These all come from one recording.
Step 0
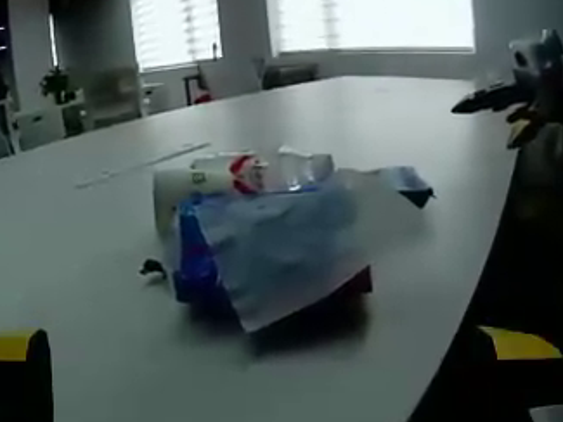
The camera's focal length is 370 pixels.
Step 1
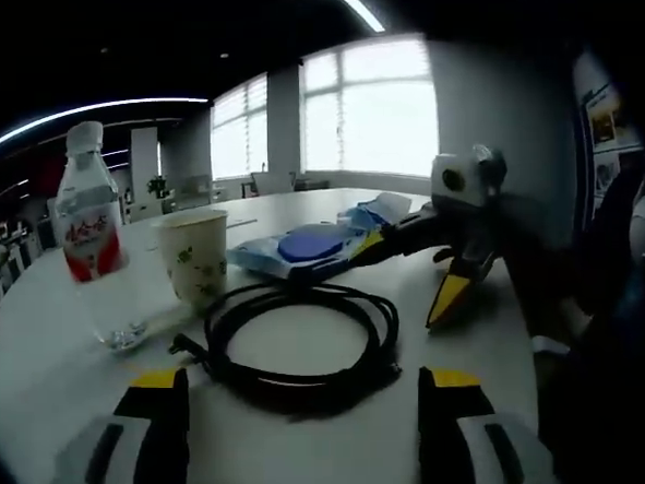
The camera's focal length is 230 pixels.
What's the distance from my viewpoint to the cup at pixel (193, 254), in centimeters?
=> 16.3 cm
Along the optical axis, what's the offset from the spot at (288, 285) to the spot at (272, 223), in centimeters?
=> 33.1 cm
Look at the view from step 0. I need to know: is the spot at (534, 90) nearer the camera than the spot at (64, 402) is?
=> no
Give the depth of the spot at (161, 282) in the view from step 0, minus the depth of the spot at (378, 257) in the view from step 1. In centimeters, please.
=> 4.2 cm
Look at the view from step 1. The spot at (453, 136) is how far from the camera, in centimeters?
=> 184.7 cm
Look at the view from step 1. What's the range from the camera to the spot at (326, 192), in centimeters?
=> 148.0 cm
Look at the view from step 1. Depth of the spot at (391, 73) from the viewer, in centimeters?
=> 207.4 cm
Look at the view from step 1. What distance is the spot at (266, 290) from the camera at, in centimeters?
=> 23.4 cm
